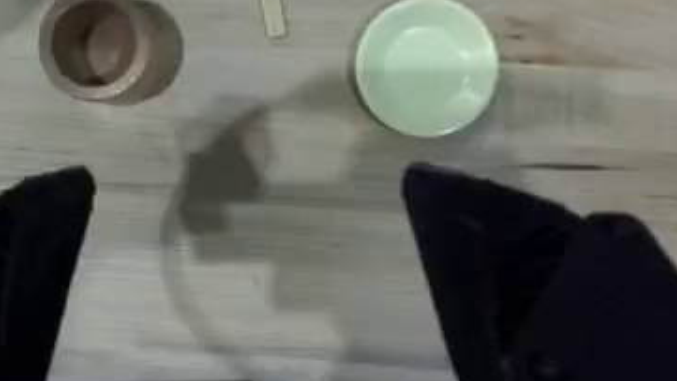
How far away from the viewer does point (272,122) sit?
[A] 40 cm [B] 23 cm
A
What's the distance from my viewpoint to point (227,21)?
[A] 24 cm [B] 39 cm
B
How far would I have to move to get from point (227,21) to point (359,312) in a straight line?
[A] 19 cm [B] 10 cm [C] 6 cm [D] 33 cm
A
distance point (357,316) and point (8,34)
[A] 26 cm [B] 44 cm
A
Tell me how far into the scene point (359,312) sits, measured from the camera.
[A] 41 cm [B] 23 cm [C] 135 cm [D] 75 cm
A
